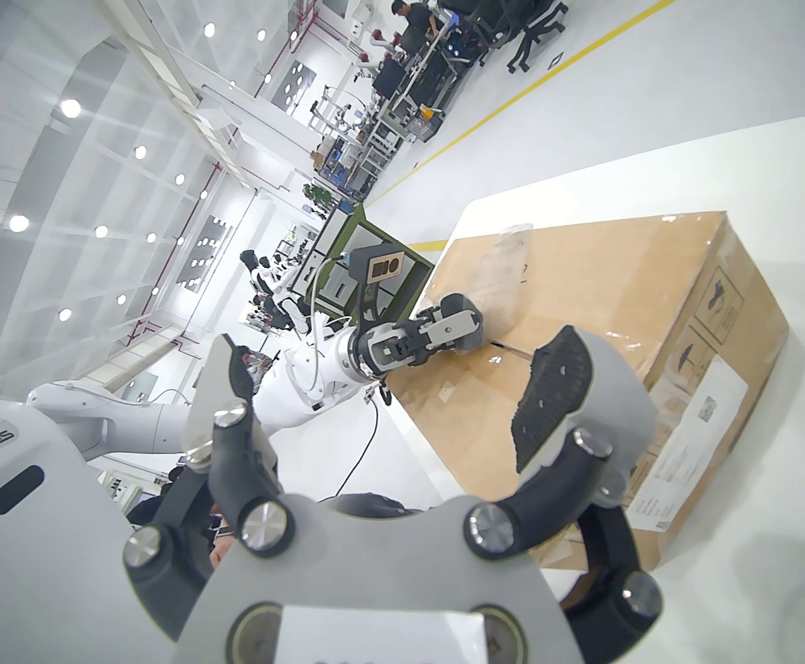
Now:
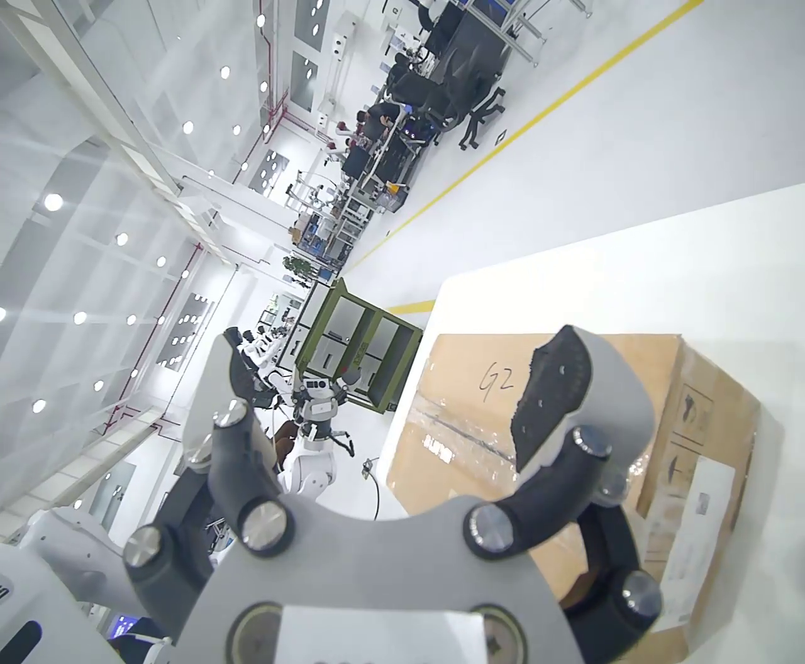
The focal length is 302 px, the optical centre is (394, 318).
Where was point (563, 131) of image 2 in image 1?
[624, 61]
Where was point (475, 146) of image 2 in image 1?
[526, 68]
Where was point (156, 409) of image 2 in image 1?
[177, 327]
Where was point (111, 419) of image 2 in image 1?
[134, 332]
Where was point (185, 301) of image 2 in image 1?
[204, 223]
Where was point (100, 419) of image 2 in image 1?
[124, 331]
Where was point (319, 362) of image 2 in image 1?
[331, 290]
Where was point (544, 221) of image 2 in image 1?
[586, 161]
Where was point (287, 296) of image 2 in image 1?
[306, 227]
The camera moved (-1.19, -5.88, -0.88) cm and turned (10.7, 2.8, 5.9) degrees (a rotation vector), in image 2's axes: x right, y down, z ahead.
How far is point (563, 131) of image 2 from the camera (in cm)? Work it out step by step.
Match in image 1: (624, 61)
Lens distortion: too large to triangulate
Depth ≈ 191.7 cm
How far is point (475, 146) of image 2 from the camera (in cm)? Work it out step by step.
Match in image 1: (526, 68)
Lens distortion: too large to triangulate
Depth ≈ 312.8 cm
